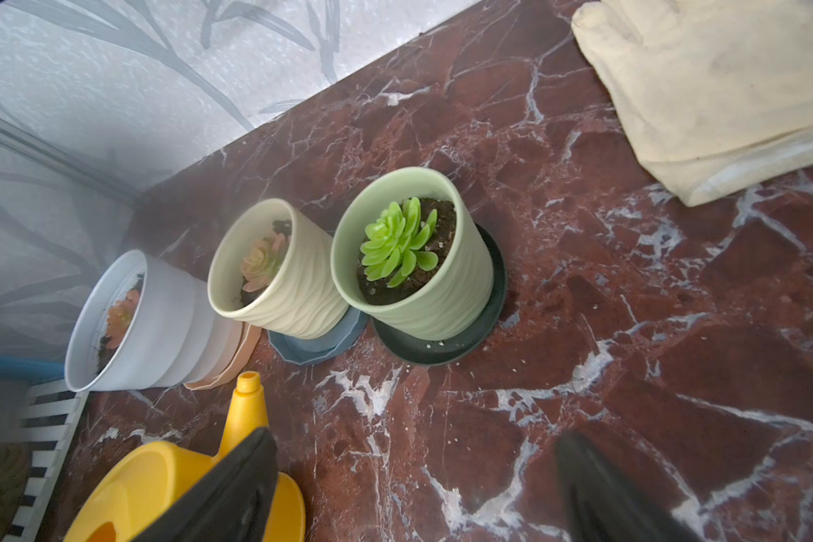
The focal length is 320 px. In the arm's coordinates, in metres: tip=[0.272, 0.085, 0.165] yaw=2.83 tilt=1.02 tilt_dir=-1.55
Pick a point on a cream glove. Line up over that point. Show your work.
Cream glove: pixel (741, 77)
Going straight down, the gripper lands at: (525, 438)
Error right in the image ~ 0.189 m
Error up in the image ~ 0.224 m
Image right, in the arm's axes = (cos(yaw), sin(yaw)) = (cos(2.83), sin(2.83)) = (-0.952, 0.307)
Image up, in the arm's axes = (-sin(yaw), cos(yaw)) = (-0.307, -0.952)
Move = error right * image right + error up * image up = 0.189 * (-0.952, 0.307) + 0.224 * (-0.307, -0.952) = (-0.249, -0.155) m
Goal = tip + move = (0.272, 0.085) + (-0.249, -0.155) = (0.023, -0.070) m
Length of the move = sqrt((-0.249)**2 + (-0.155)**2) = 0.293 m
Already lined up (within 0.02 m)? 0.293 >= 0.02, so no
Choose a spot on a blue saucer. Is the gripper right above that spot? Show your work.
Blue saucer: pixel (302, 352)
Going straight down, the gripper lands at: (525, 438)
Error right in the image ~ -0.213 m
Error up in the image ~ 0.072 m
Image right, in the arm's axes = (cos(yaw), sin(yaw)) = (cos(2.83), sin(2.83)) = (-0.952, 0.307)
Image up, in the arm's axes = (-sin(yaw), cos(yaw)) = (-0.307, -0.952)
Move = error right * image right + error up * image up = -0.213 * (-0.952, 0.307) + 0.072 * (-0.307, -0.952) = (0.181, -0.134) m
Goal = tip + move = (0.272, 0.085) + (0.181, -0.134) = (0.453, -0.049) m
Length of the move = sqrt(0.181**2 + (-0.134)**2) = 0.225 m
Lined up (within 0.02 m)? 0.225 >= 0.02, so no
